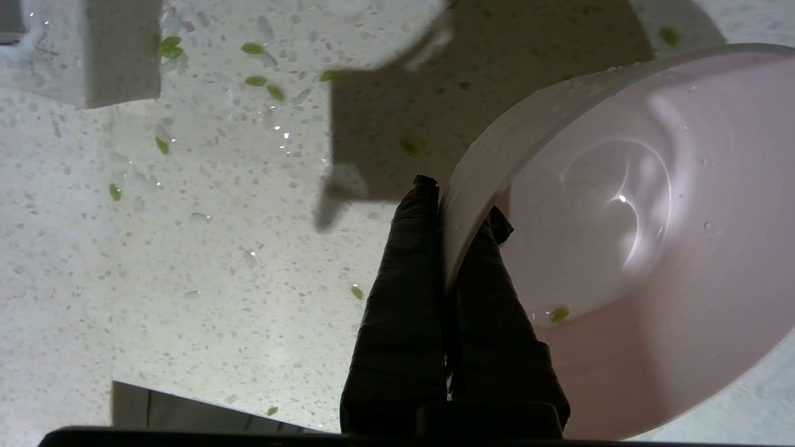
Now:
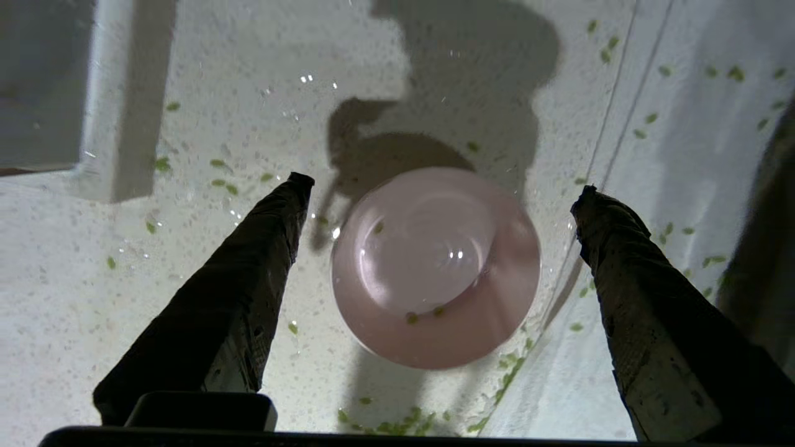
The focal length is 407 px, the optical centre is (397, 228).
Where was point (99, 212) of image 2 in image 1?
[89, 118]
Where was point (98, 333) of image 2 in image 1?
[110, 280]
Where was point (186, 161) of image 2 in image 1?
[206, 44]
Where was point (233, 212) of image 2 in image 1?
[279, 128]
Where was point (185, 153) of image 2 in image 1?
[204, 30]
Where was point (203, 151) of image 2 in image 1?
[231, 27]
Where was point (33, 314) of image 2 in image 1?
[27, 251]
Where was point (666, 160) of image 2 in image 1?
out of view
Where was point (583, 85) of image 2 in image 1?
out of view
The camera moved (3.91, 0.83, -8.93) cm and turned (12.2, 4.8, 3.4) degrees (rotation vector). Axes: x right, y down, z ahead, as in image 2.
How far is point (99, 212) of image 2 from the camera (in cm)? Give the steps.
Same point in image 1: (89, 118)
Lens distortion: small
Without the rotation = (89, 118) rotated by (-12.2, -4.8, -3.4) degrees = (39, 223)
Disparity in x = 39 − 99 = -60 px
Pixels from centre = 39 − 397 = -358 px
Depth = (focal length × move right − pixels from centre × move ahead) / disparity = (407 × 3.91 − (-358) × (-8.93)) / (-60) = (1591.37 − 3196.94) / (-60) = -1605.57 / (-60) = 26.8 cm
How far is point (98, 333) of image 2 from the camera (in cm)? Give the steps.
Same point in image 1: (110, 280)
Lens distortion: small
Without the rotation = (110, 280) rotated by (-12.2, -4.8, -3.4) degrees = (43, 400)
Disparity in y = 400 − 333 = 67 px
Pixels from centre = 400 − 228 = 172 px
Depth = (focal length × move down − pixels from centre × move ahead) / disparity = (407 × 0.83 − 172 × (-8.93)) / 67 = (337.81 − (-1535.96)) / 67 = 1873.77 / 67 = 28.0 cm
